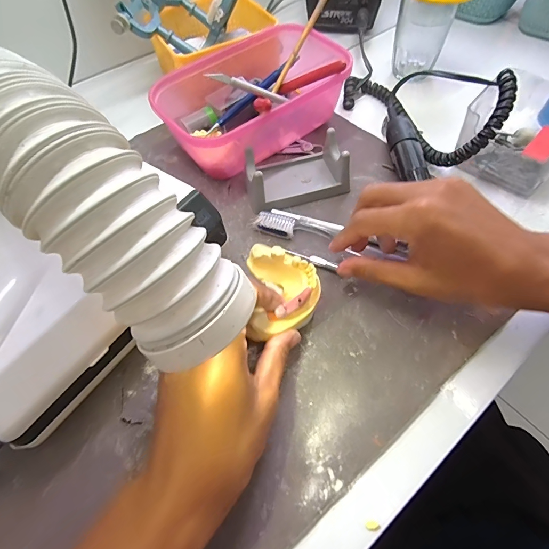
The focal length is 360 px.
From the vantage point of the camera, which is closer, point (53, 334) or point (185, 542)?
point (185, 542)

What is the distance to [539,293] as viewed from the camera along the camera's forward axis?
0.223m

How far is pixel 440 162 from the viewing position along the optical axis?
352 mm

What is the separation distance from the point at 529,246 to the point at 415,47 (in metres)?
0.332

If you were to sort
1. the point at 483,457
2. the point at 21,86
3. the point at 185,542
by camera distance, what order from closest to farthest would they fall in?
the point at 21,86
the point at 185,542
the point at 483,457

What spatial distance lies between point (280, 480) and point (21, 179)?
208 millimetres

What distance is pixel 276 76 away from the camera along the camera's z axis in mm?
375

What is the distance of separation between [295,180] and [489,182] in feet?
0.630

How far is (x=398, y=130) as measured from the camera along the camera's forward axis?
35.2 centimetres

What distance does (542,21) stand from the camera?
49.1 centimetres

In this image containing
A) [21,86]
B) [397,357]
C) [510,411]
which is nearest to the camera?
[21,86]

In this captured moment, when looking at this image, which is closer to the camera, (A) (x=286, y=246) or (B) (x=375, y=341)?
(B) (x=375, y=341)

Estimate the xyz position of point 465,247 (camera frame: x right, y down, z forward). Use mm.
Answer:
(115, -17, 215)

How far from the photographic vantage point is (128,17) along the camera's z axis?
38.1cm

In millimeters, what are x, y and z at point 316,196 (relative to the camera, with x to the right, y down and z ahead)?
(41, -75, 344)

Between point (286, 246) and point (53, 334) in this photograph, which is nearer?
point (53, 334)

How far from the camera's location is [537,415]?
3.064 feet

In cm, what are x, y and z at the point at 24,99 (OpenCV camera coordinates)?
(-9.4, -6.6, 13.4)

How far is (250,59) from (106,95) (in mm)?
194

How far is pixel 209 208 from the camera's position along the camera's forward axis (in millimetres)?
267

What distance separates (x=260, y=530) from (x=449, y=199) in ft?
0.747

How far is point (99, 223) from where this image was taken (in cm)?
13.6

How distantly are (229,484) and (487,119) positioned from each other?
356 mm
